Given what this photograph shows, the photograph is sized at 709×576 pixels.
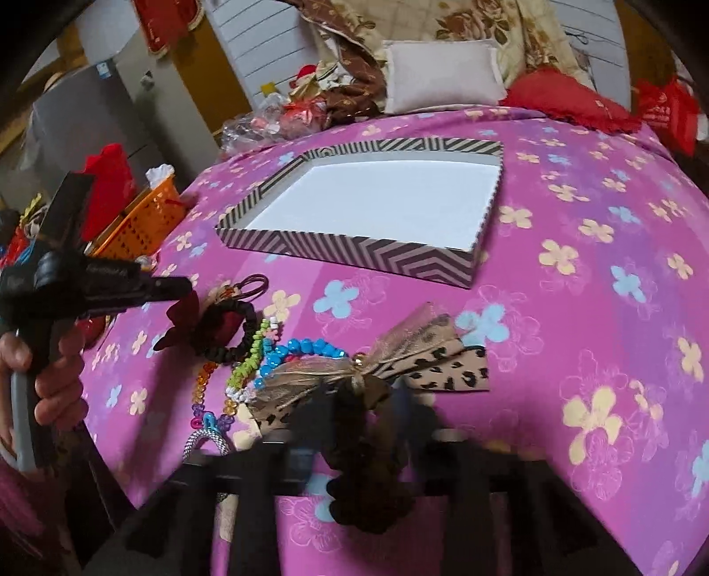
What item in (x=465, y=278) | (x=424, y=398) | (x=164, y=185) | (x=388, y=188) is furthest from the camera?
(x=164, y=185)

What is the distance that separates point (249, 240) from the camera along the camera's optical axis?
29.4cm

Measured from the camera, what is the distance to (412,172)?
0.322 m

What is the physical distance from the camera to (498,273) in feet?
0.623

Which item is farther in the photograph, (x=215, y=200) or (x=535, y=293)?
(x=215, y=200)

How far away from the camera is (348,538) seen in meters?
0.113

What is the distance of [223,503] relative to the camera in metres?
0.136

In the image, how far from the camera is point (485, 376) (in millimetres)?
142

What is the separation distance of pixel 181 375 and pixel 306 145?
620mm

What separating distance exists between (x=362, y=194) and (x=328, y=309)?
0.180 metres

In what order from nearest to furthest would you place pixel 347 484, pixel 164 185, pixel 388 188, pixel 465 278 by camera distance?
pixel 347 484 < pixel 465 278 < pixel 388 188 < pixel 164 185

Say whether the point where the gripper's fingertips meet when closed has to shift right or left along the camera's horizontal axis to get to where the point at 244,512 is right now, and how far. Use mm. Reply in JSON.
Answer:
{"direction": "left", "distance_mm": 29}

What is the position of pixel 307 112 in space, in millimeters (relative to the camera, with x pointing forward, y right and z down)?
(761, -175, -717)

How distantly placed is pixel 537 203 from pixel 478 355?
203 millimetres

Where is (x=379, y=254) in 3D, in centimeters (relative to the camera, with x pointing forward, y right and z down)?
(20.7, 1.7, -4.6)

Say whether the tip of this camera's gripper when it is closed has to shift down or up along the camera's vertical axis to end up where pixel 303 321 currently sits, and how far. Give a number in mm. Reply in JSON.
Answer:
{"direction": "up", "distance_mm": 31}

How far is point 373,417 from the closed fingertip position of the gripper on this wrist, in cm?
1.8

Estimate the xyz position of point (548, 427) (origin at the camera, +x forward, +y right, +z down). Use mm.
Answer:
(116, 107, 63)

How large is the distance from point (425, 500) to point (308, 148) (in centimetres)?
69.1

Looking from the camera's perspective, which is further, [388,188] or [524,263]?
[388,188]

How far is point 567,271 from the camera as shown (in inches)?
6.65

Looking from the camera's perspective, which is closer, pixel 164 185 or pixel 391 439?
pixel 391 439

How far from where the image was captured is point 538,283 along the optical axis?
0.172 metres

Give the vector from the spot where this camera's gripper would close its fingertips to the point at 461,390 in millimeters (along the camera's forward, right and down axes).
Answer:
(13, 57, 6)

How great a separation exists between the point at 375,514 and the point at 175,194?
0.743 m

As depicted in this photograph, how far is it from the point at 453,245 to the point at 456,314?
74mm

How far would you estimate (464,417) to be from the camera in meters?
0.138
